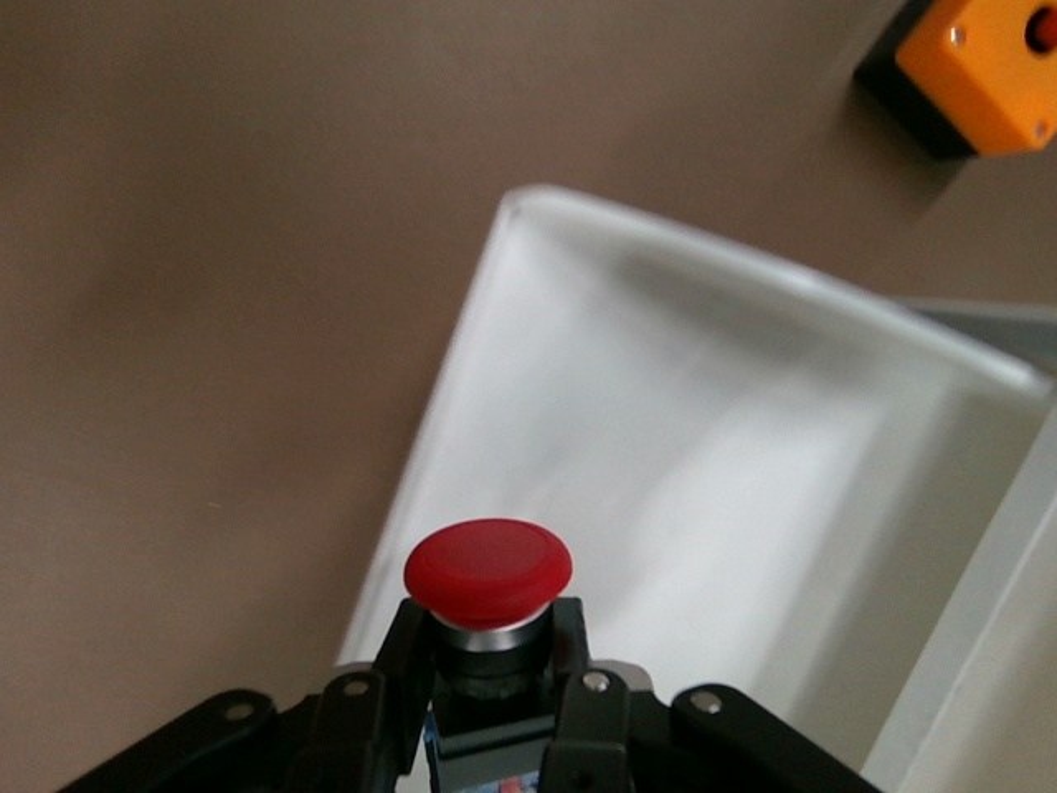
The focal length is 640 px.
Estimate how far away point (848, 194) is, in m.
0.360
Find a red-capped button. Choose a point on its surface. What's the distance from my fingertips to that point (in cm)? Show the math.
Where the fingertips would meet: at (490, 631), depth ≈ 16.4 cm
Red-capped button: at (483, 574), depth ≈ 14.0 cm
Ahead = object depth − fingertip depth = 14.0 − 16.4 = -2.4 cm
Right of the fingertips ≈ 0.0 cm
Down from the fingertips ≈ -2.1 cm
Total distance = √(ahead² + right² + down²) = √((-2.4)² + 0.0² + (-2.1)²) = 3.2 cm
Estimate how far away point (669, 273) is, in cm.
19.5
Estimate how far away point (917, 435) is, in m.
0.214
